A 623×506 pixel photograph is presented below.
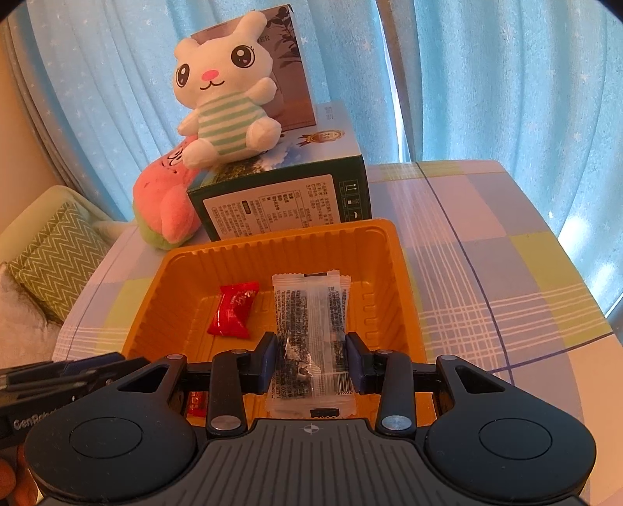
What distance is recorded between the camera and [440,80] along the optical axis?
1.450 ft

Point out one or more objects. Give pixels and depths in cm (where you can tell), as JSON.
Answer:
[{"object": "orange plastic tray", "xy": [393, 265], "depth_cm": 24.1}, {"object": "pink star plush", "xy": [167, 202], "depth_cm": 38.0}, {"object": "red wrapped candy", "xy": [232, 310], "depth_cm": 29.4}, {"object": "sofa cushion", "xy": [50, 257]}, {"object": "white bunny plush", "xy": [222, 93], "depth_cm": 26.1}, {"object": "green carton", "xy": [284, 199], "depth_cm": 31.3}]

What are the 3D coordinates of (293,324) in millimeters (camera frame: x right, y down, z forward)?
(-8, 27, 142)

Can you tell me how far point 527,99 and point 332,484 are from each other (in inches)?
25.33

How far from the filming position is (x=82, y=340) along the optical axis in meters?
0.351

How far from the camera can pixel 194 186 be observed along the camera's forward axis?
1.021 ft

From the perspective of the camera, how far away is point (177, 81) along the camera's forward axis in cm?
26.2

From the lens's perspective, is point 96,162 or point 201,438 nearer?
point 201,438

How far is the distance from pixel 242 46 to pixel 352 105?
0.908ft

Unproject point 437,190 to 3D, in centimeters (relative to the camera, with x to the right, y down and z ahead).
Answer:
(20.0, -12.3, 41.8)

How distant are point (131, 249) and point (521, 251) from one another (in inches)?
25.43

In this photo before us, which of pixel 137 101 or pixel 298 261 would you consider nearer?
pixel 298 261

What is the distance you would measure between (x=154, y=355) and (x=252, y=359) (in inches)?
8.91

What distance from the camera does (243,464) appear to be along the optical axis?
0.044 meters

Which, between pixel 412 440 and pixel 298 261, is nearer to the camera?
pixel 412 440

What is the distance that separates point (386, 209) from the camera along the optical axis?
414 millimetres

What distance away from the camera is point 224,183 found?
301mm

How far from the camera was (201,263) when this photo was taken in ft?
1.078
